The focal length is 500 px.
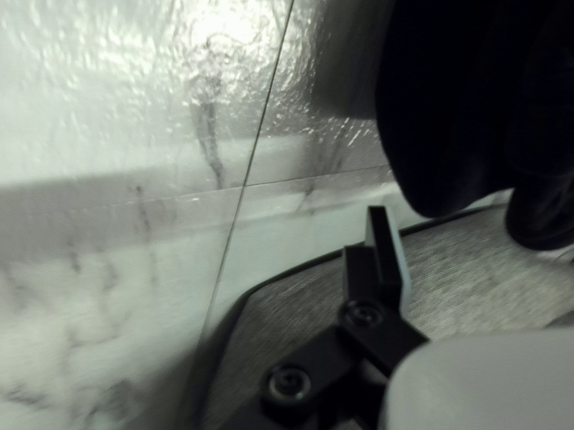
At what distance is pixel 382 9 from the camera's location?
20.8cm

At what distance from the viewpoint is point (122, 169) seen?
0.197 m

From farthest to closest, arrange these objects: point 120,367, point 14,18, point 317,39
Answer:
1. point 120,367
2. point 317,39
3. point 14,18

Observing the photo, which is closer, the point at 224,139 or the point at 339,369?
the point at 339,369

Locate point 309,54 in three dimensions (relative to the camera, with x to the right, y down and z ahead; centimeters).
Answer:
(1.0, -6.6, 20.4)

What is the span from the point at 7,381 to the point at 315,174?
0.179 meters

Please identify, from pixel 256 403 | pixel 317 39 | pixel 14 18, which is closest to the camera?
pixel 256 403

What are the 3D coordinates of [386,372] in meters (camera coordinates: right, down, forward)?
(0.018, 0.029, 0.089)

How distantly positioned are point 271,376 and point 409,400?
33 millimetres

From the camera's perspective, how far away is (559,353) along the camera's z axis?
71mm

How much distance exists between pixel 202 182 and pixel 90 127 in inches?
2.22

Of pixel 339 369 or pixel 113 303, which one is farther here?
pixel 113 303

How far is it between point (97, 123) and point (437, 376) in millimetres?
150

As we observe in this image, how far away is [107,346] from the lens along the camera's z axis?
0.268 meters

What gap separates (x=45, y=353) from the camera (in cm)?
24.7

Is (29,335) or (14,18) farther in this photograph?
(29,335)

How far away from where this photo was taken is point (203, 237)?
0.814 feet

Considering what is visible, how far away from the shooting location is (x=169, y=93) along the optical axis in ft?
0.605

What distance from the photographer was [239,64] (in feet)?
0.626

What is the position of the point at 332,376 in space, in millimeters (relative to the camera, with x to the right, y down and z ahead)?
(9, 31, 95)

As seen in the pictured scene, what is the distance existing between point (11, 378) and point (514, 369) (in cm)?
24.7

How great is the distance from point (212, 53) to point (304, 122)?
61mm

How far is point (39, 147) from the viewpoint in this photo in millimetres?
174
